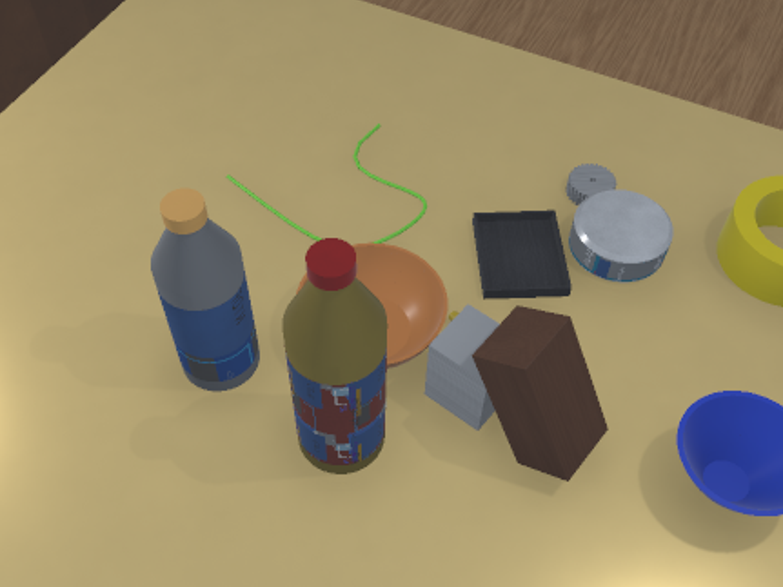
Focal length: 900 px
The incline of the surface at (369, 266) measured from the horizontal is 59°.
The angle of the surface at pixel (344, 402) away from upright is 0°.
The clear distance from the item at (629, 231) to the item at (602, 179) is 0.006 meters.
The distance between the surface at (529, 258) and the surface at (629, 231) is 0.088 meters.
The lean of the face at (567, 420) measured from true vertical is 29°.
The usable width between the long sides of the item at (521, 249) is 0.070 meters.
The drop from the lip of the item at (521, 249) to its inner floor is 0.010 meters.
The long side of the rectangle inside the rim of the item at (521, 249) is 0.085 meters.
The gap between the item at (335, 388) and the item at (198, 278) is 0.058 meters.
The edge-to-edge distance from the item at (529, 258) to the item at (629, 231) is 0.008 meters.
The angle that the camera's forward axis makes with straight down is 37°.
